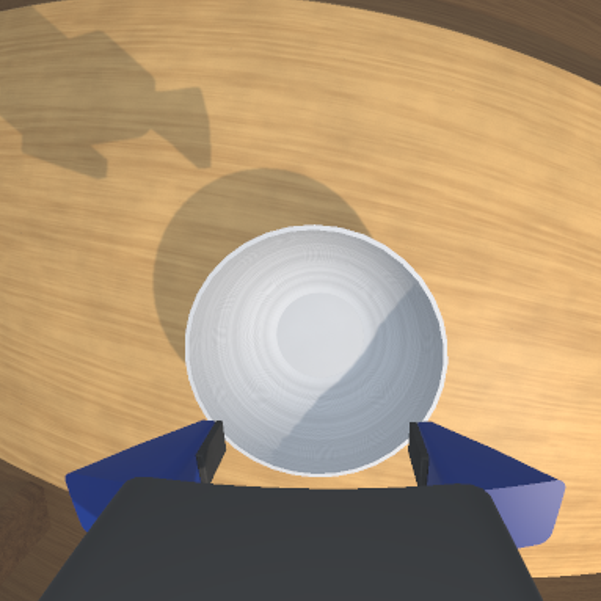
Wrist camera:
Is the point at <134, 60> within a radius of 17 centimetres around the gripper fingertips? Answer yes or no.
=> no
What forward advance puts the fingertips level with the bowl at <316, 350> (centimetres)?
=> 19.2 centimetres
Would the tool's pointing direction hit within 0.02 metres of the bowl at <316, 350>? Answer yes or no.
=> no
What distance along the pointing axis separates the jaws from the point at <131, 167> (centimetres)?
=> 20.0 centimetres
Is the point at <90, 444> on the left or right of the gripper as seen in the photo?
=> left
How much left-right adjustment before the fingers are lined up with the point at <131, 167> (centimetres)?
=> 17.0 centimetres left
